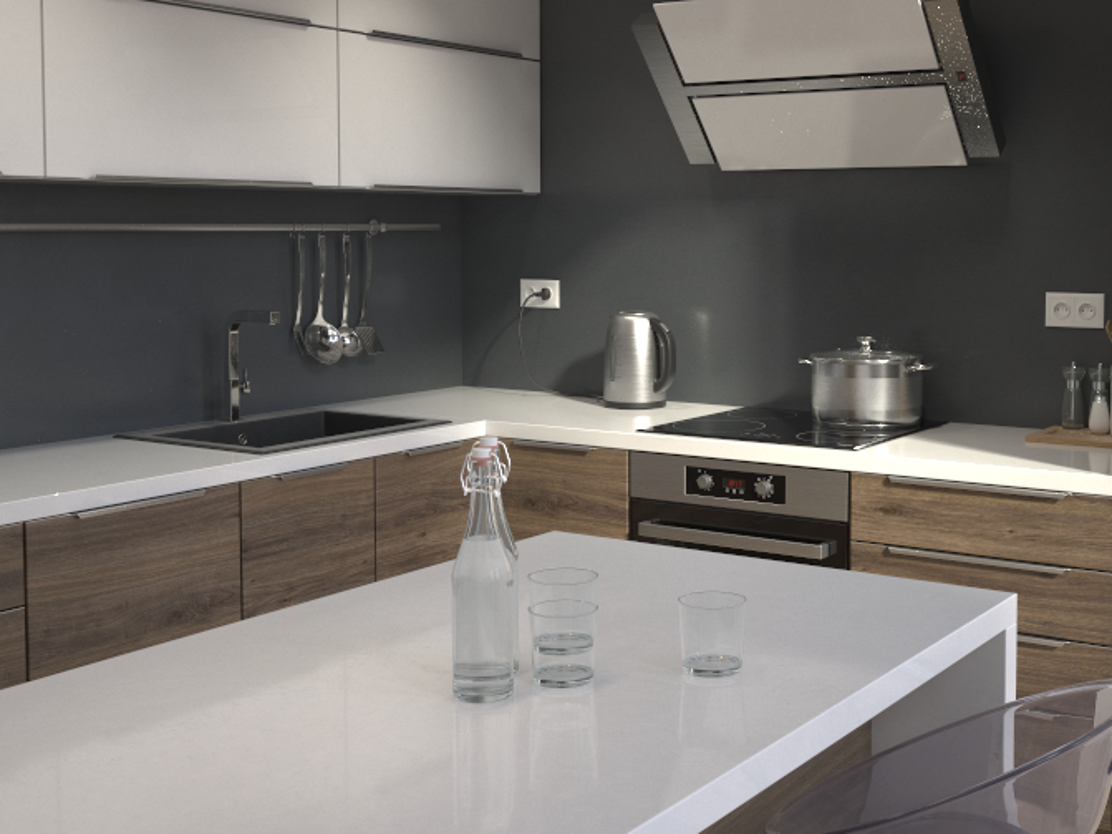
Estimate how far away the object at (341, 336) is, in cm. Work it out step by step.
Edge pixels: (325, 229), (324, 365)
Actual size: about 38.0 cm
Size in the image = sqrt((325 - 324)^2 + (365 - 229)^2) = 136 px
Focal length: about 1470 px
Depth = focal length * actual size / size in the image = 1470 * 38.0 / 136 = 410.7 cm
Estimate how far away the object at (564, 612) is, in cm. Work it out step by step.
Edge pixels: (453, 598), (743, 598)
Actual size: about 32.0 cm
Size in the image = 743 - 453 = 290 px
Depth = focal length * actual size / size in the image = 1470 * 32.0 / 290 = 162.2 cm
